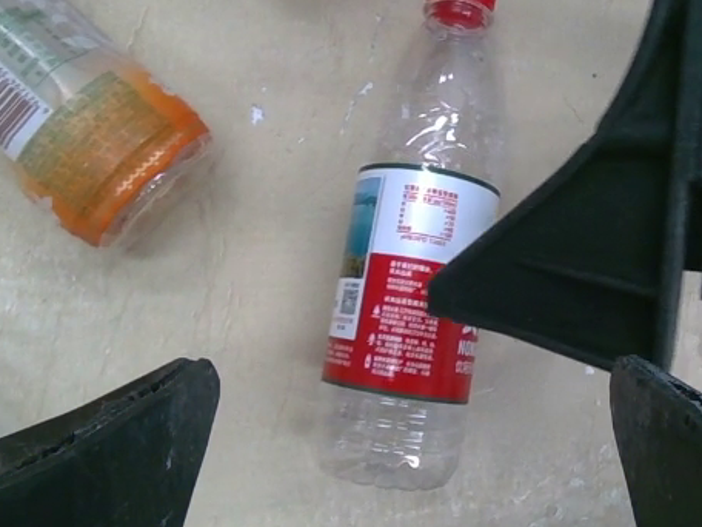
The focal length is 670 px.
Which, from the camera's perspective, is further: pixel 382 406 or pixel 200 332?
pixel 200 332

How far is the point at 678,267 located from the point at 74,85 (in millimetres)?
200

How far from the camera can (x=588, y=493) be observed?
1.098ft

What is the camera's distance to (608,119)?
6.10 inches

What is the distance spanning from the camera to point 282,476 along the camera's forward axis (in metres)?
0.304

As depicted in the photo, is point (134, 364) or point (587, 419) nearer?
point (134, 364)

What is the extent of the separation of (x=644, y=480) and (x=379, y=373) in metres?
0.143

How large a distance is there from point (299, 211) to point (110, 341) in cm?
9.7

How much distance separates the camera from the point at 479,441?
0.324 metres

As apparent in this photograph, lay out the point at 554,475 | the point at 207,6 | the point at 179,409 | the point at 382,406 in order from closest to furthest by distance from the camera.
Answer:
the point at 179,409 < the point at 382,406 < the point at 207,6 < the point at 554,475

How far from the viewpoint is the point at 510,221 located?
186 mm

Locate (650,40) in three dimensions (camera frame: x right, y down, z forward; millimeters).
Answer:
(69, -51, 144)

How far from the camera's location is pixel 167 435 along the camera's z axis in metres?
0.128

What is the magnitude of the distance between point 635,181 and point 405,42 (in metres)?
0.198

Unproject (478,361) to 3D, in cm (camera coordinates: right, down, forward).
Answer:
(6.4, 4.9, 32.6)

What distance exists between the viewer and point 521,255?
7.34 inches

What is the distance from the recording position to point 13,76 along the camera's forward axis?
23.4 centimetres

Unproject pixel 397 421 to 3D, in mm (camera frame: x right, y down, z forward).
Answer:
(19, 60, 253)

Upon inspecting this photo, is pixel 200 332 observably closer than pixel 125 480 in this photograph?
No

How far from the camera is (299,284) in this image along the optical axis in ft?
1.020

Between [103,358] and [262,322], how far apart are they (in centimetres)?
6.6

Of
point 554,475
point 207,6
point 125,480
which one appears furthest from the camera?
point 554,475

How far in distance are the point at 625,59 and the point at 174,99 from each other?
248 mm
